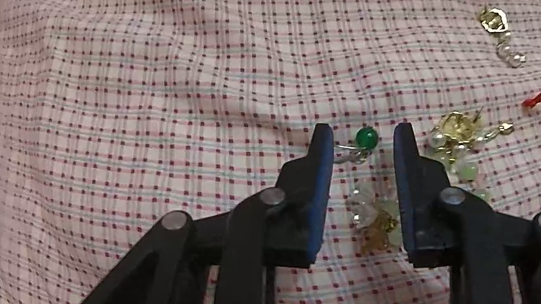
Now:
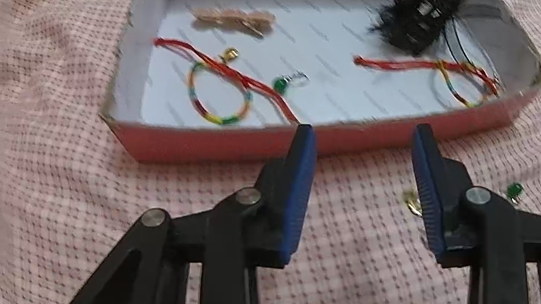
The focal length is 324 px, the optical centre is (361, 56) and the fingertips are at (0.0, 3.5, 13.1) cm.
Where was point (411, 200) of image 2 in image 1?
[483, 20]
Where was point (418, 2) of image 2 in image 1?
out of view
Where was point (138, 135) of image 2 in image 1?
out of view
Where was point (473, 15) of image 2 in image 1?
out of view
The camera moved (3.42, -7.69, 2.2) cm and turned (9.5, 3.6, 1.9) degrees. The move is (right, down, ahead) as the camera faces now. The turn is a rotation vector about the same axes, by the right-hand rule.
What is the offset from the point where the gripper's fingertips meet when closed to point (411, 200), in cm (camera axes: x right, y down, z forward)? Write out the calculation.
Same point in image 1: (483, 20)
Lens distortion: too large to triangulate
Depth by eye ≈ 17.4 cm
Right of the camera ≈ 2.9 cm
Down from the camera ≈ 8.4 cm
From the fingertips = (right, down, depth) - fingertips = (2.9, 8.4, 17.4) - (0.0, 3.5, 13.1) = (2.9, 4.9, 4.3) cm
Is that point where the fingertips would close? no
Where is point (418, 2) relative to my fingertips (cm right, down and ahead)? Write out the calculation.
Same point in image 1: out of view, so can't triangulate
Depth by eye ≈ 24.4 cm
Right of the camera = (x - centre x) × depth / focal length = (418 - 361) × 24.4 / 324 = 4.3 cm
Down from the camera = (y - centre y) × depth / focal length = (2 - 56) × 24.4 / 324 = -4.1 cm
From the fingertips = (right, down, depth) - fingertips = (4.3, -4.1, 24.4) - (0.0, 3.5, 13.1) = (4.3, -7.6, 11.3) cm
Is that point where the fingertips would close? no
